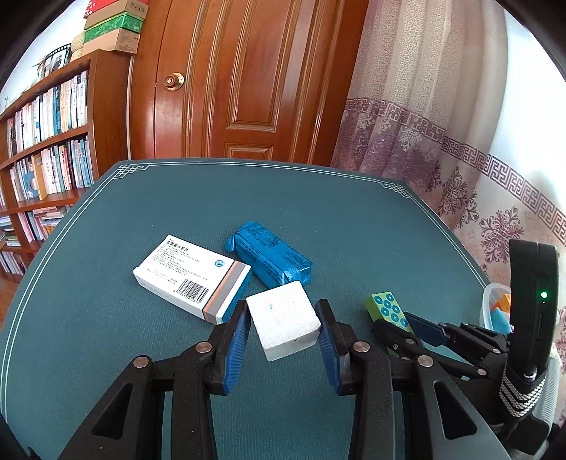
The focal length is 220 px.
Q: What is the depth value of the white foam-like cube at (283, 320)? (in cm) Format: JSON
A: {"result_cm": 9.9}
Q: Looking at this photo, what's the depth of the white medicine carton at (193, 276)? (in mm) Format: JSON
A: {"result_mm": 182}
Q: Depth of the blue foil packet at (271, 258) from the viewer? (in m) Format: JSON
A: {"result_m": 0.211}
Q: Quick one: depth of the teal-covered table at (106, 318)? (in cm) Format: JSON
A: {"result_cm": 14.6}
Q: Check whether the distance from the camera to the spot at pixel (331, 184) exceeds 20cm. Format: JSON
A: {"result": true}
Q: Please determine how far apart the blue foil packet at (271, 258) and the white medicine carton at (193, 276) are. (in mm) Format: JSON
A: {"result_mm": 76}
